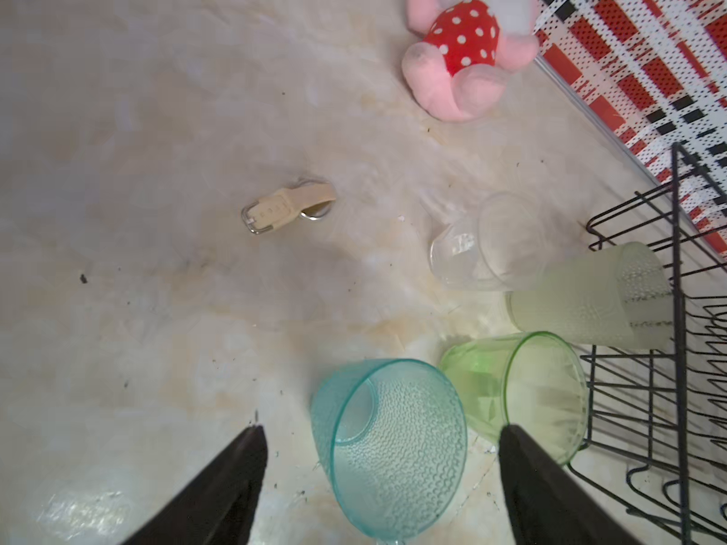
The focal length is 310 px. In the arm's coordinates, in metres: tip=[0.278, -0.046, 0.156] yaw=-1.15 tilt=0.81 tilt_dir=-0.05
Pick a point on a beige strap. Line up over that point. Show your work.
Beige strap: at (277, 209)
Where the gripper would land: (291, 389)
Gap right in the image ≈ -0.023 m
Gap up in the image ≈ 0.115 m
Image right, in the arm's axes = (cos(yaw), sin(yaw)) = (cos(-1.15), sin(-1.15)) = (0.408, -0.913)
Image up, in the arm's axes = (-sin(yaw), cos(yaw)) = (0.913, 0.408)
Move = gap right × image right + gap up × image up = -0.023 × (0.408, -0.913) + 0.115 × (0.913, 0.408) = (0.096, 0.068) m
New position = tip + move = (0.278, -0.046) + (0.096, 0.068) = (0.374, 0.022) m
Distance to move = √(0.096² + 0.068²) = 0.118 m
Lined up before the move (within 0.02 m)? 0.118 ≥ 0.02, so no
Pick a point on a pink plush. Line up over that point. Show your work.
Pink plush: at (459, 66)
Where the gripper would land: (291, 389)
Gap right in the image ≈ 0.117 m
Gap up in the image ≈ 0.257 m
Image right, in the arm's axes = (cos(yaw), sin(yaw)) = (cos(-1.15), sin(-1.15)) = (0.408, -0.913)
Image up, in the arm's axes = (-sin(yaw), cos(yaw)) = (0.913, 0.408)
Move = gap right × image right + gap up × image up = 0.117 × (0.408, -0.913) + 0.257 × (0.913, 0.408) = (0.282, -0.002) m
New position = tip + move = (0.278, -0.046) + (0.282, -0.002) = (0.560, -0.048) m
Distance to move = √(0.282² + (-0.002)²) = 0.282 m
Lined up before the move (within 0.02 m)? 0.282 ≥ 0.02, so no
